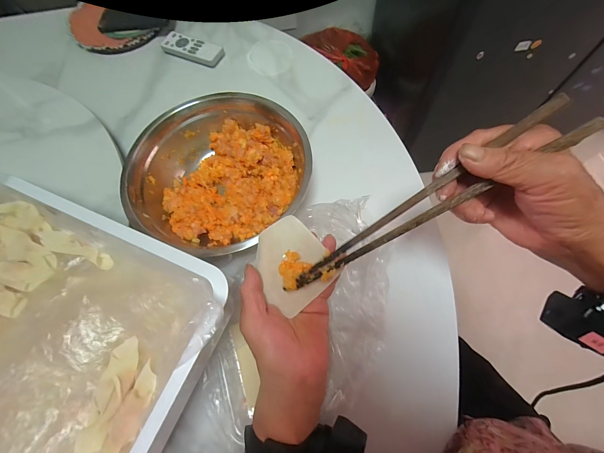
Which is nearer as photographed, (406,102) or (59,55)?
(59,55)

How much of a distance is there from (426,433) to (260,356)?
21.8 centimetres

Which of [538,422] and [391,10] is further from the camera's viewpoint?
[391,10]

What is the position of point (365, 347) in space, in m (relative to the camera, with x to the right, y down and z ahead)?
(0.070, 0.134, 0.313)

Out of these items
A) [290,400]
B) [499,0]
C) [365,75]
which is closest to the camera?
[290,400]

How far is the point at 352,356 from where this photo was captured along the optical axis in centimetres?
31.0

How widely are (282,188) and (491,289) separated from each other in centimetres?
110.7

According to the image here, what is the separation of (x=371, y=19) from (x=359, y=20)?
0.174 ft

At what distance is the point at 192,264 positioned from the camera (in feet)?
0.828

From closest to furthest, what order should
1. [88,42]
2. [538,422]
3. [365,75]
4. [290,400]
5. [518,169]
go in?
[518,169]
[290,400]
[538,422]
[88,42]
[365,75]

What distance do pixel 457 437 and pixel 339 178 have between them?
336 millimetres

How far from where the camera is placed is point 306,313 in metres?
0.279

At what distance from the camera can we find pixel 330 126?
449 millimetres

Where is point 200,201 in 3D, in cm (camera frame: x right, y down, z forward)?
(-14.0, -3.4, 39.1)

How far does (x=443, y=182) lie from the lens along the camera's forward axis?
21.4 centimetres

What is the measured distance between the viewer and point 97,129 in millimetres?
439

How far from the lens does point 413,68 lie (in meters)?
1.156

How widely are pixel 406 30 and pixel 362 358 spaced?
127.5 centimetres

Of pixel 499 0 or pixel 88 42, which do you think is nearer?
pixel 88 42

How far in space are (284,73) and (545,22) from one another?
687 mm

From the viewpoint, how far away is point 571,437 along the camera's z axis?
102.8 centimetres

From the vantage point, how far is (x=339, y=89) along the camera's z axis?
48.0cm

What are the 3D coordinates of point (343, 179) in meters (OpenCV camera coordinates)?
(0.063, -0.070, 0.428)
